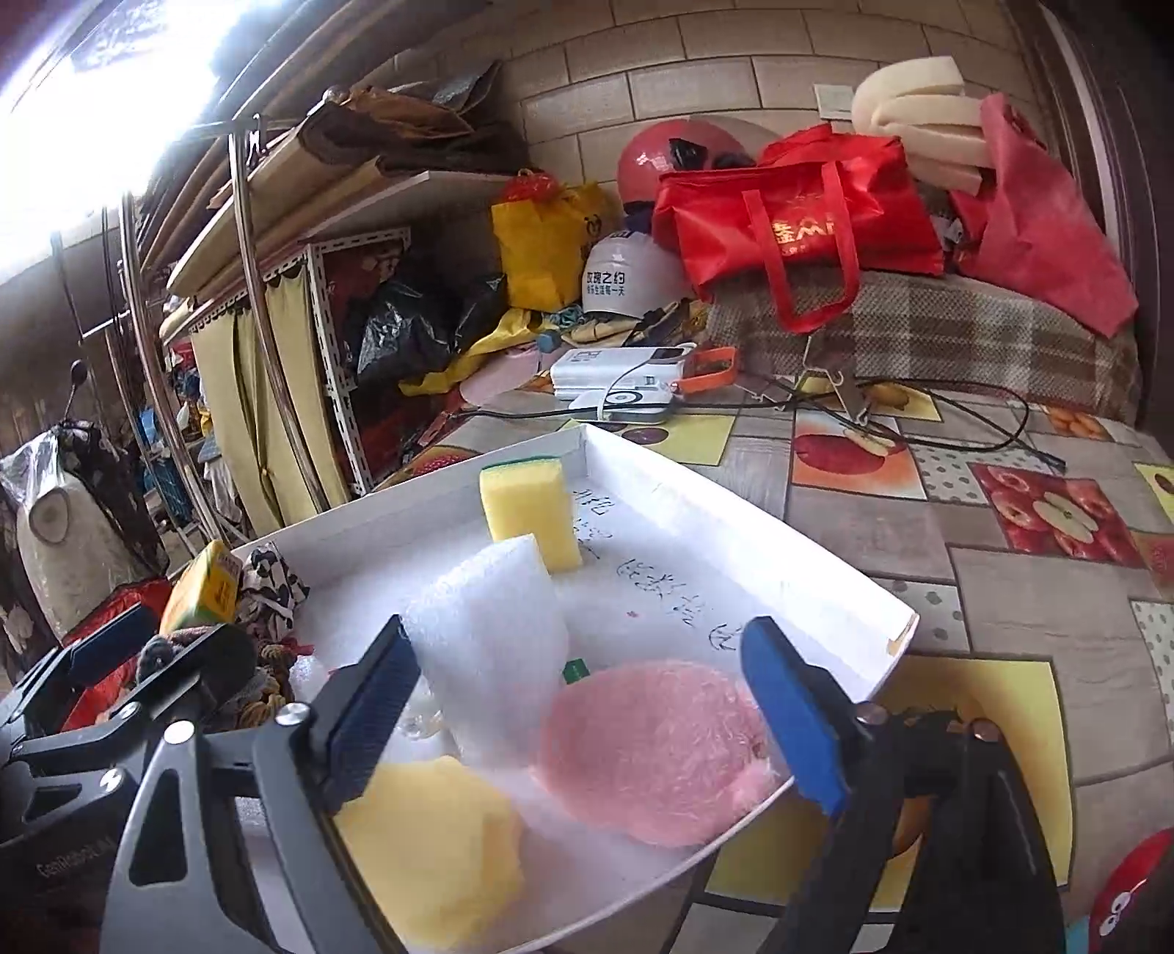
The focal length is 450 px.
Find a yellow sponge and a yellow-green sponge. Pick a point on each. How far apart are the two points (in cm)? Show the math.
Yellow sponge: pixel (434, 845), depth ≈ 9.5 cm
Yellow-green sponge: pixel (529, 514), depth ≈ 21.7 cm
Difference across the image ≈ 9.2 cm
Depth difference = 21.7 - 9.5 = 12.2 cm
Straight-line distance = √(difference across the image² + depth difference²) = √(9.2² + 12.2²) = 15.3 cm
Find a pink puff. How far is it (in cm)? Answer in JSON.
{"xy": [654, 749], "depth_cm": 10.7}
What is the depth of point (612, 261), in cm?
70.8
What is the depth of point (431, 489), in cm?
27.6
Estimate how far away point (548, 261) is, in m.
0.73
